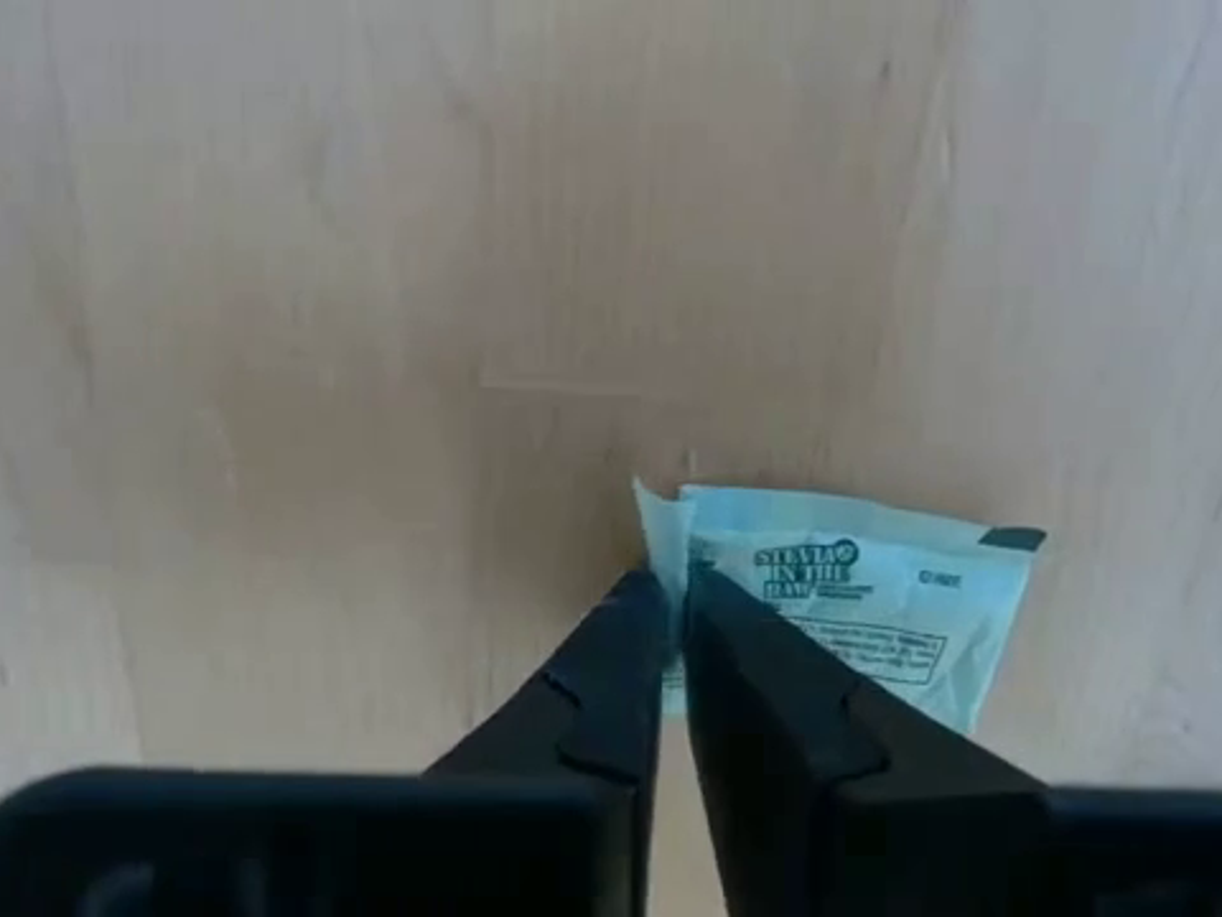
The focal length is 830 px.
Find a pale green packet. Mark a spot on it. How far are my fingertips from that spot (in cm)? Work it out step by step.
Where the fingertips would meet: pixel (643, 611), depth ≈ 11.0 cm
Pale green packet: pixel (897, 582), depth ≈ 9.9 cm
Ahead = object depth - fingertip depth = 9.9 - 11.0 = -1.1 cm
Right of the fingertips ≈ 3.0 cm
Down from the fingertips ≈ -0.5 cm
Straight-line distance = √(ahead² + right² + down²) = √((-1.1)² + 3.0² + (-0.5)²) = 3.2 cm
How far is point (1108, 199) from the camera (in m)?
0.088
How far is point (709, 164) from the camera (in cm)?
8.6
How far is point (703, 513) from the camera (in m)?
0.098
